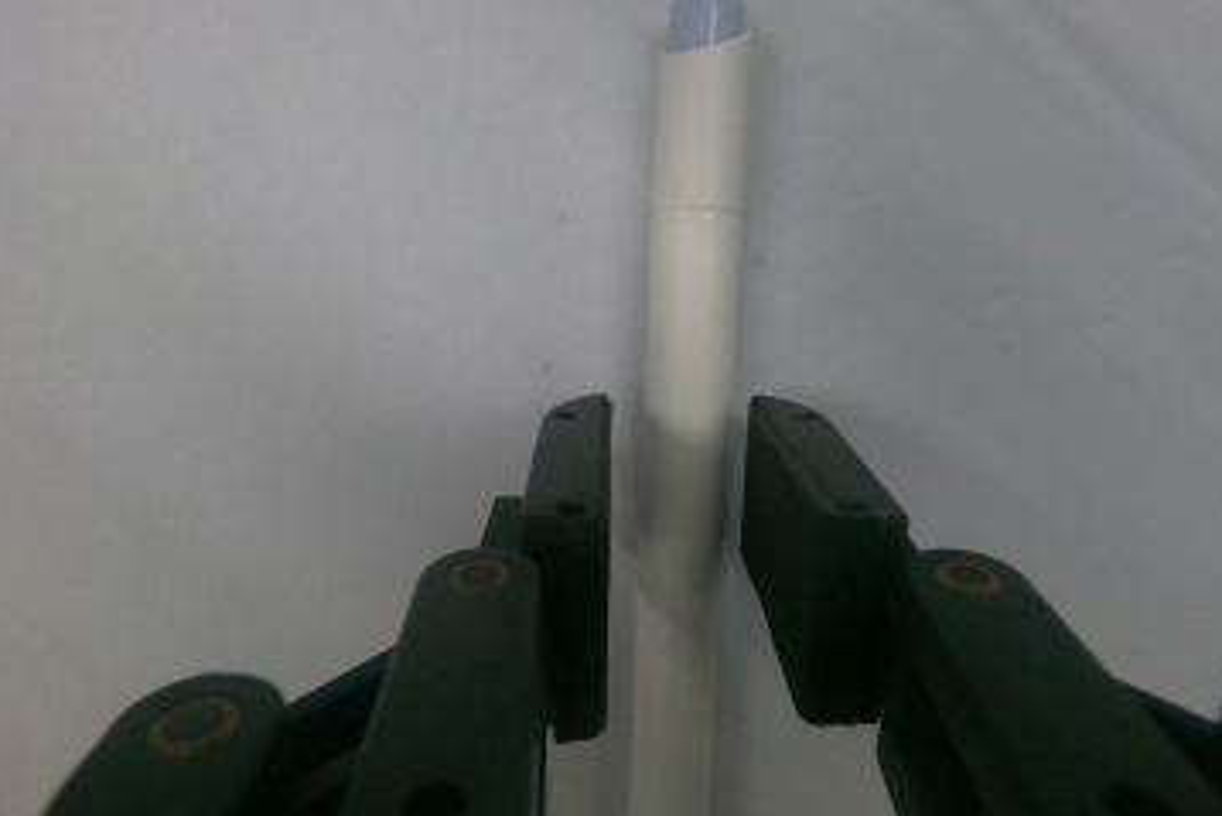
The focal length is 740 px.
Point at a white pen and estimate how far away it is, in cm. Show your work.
Pixel: (694, 308)
Opposite edges: (647, 408), (732, 412)
Size in the image = √((732 − 647)² + (412 − 408)²) = 85 px
Actual size ≈ 1.0 cm
Distance = focal length × actual size / size in the image = 740 × 1.0 / 85 = 8.7 cm
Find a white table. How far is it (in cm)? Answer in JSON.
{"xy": [220, 223], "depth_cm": 11.1}
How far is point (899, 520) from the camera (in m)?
0.068
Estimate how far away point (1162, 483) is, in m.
0.113
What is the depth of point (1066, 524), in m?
0.114
